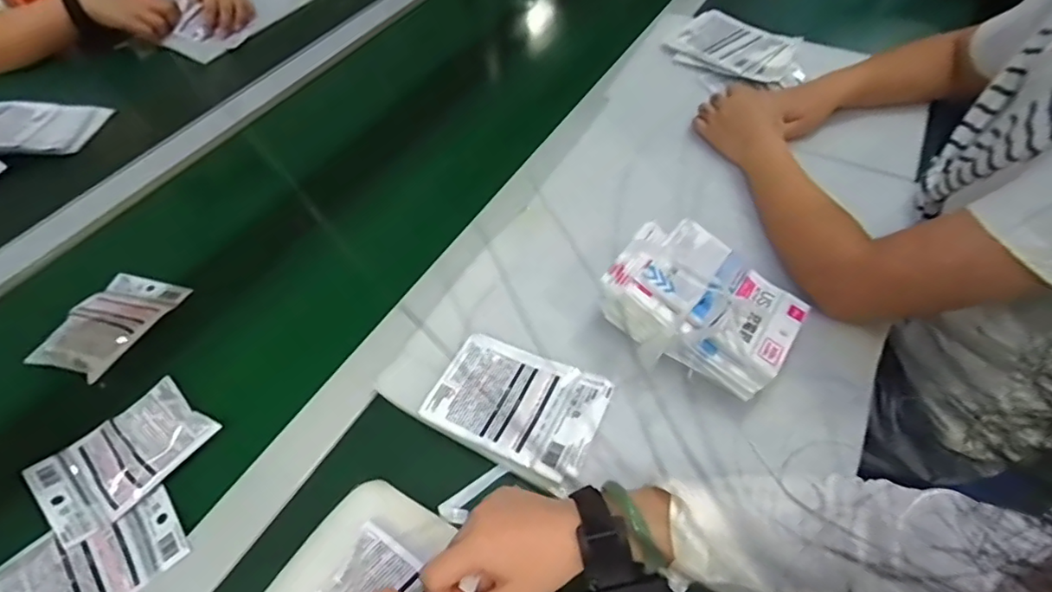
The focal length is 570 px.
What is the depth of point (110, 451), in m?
0.503
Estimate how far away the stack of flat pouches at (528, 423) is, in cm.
52.7
